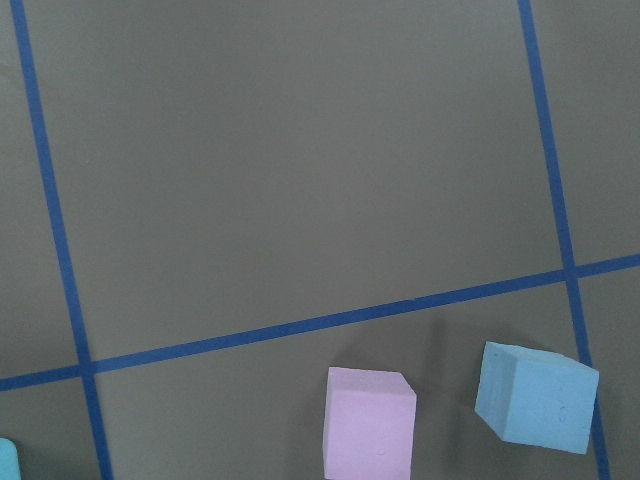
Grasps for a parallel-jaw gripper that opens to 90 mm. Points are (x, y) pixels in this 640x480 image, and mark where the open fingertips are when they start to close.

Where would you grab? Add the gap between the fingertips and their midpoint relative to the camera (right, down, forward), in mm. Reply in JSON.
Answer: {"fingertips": [[530, 333], [531, 451]], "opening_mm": 90, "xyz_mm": [160, 114, 350]}

